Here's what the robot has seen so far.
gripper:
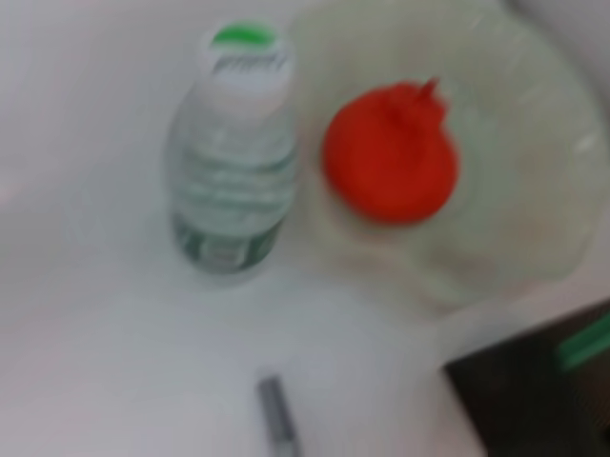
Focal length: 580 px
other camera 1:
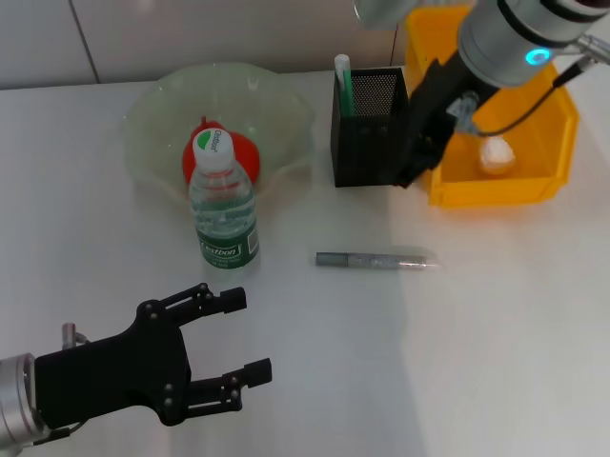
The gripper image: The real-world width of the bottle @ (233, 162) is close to 0.055 m.
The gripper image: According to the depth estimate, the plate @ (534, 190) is 0.380 m from the camera.
